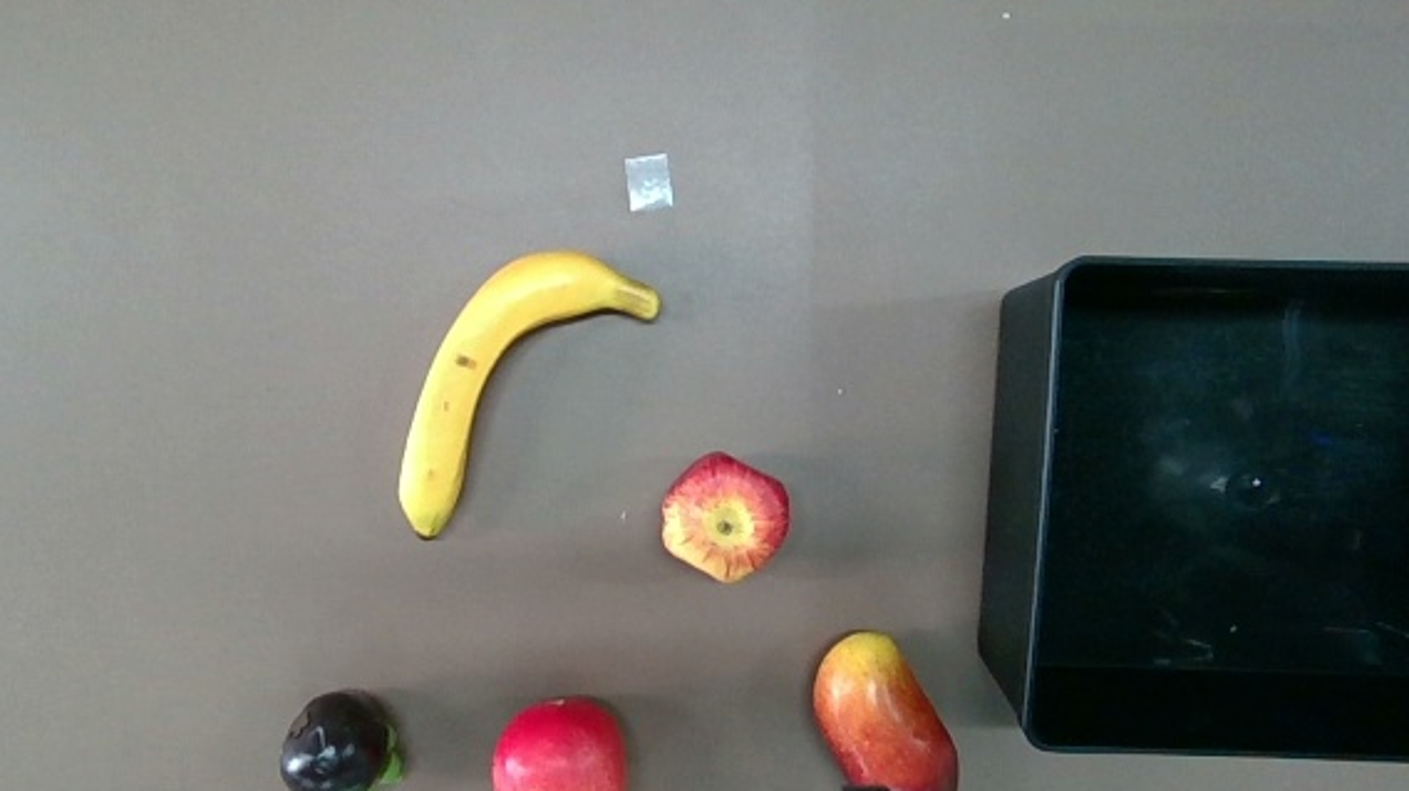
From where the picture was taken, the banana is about 52.0cm away.
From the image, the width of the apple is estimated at 6.5cm.
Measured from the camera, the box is 49.7cm away.
